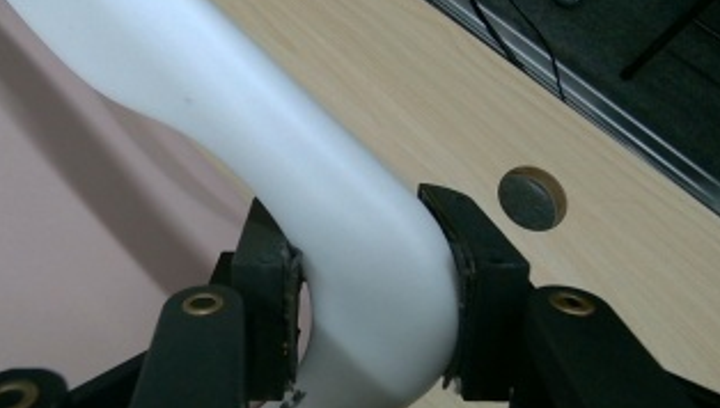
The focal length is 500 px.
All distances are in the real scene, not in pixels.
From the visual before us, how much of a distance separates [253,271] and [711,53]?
1.561 m

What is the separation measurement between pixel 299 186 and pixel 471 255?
1.14 inches

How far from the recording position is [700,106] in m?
1.239

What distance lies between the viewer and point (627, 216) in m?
0.371

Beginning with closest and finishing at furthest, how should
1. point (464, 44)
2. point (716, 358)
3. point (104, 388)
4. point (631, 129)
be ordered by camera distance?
point (104, 388), point (716, 358), point (464, 44), point (631, 129)

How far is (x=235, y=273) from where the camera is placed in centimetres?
7.5

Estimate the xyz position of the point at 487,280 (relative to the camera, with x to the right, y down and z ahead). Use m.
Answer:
(0.019, 0.012, 0.077)

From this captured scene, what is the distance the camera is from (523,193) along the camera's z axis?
37.9cm

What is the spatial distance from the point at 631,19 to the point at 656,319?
3.986 ft

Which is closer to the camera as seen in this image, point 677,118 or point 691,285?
point 691,285

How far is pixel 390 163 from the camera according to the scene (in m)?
0.362

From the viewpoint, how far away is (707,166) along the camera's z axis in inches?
46.60

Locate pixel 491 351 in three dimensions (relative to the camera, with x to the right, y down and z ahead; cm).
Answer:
(2.0, 2.3, 8.1)

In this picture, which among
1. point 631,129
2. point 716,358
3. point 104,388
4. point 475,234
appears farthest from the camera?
point 631,129

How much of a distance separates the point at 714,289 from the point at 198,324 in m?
0.395

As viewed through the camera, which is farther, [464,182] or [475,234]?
[464,182]

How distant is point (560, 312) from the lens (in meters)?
0.072

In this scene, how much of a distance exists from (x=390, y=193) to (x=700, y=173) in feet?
4.340

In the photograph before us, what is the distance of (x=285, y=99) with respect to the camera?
0.082m

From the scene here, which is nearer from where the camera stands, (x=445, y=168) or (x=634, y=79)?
(x=445, y=168)

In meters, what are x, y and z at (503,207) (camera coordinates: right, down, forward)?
(0.101, 0.002, 0.364)

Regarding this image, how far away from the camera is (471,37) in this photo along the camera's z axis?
1.358ft

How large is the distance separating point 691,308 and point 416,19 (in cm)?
28.8
